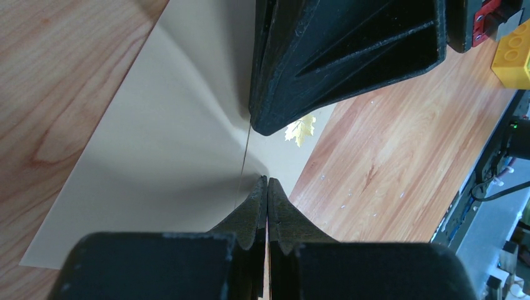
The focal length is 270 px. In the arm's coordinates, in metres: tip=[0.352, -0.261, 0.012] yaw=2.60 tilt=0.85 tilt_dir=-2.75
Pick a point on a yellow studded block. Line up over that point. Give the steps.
Yellow studded block: at (510, 60)
Going straight down, the gripper lands at: (262, 181)
Error right in the image ≈ 0.354 m
Error up in the image ≈ 0.088 m
Image right, in the arm's axes = (cos(yaw), sin(yaw)) = (cos(2.60), sin(2.60)) = (-0.857, 0.516)
Image up, in the arm's axes = (-sin(yaw), cos(yaw)) = (-0.516, -0.857)
Move = error right * image right + error up * image up = 0.354 * (-0.857, 0.516) + 0.088 * (-0.516, -0.857) = (-0.349, 0.107) m
Goal = tip + move = (0.352, -0.261) + (-0.349, 0.107) = (0.003, -0.154) m
Length of the move = sqrt((-0.349)^2 + 0.107^2) = 0.365 m
Lined up to begin with (within 0.02 m)? 0.365 >= 0.02, so no
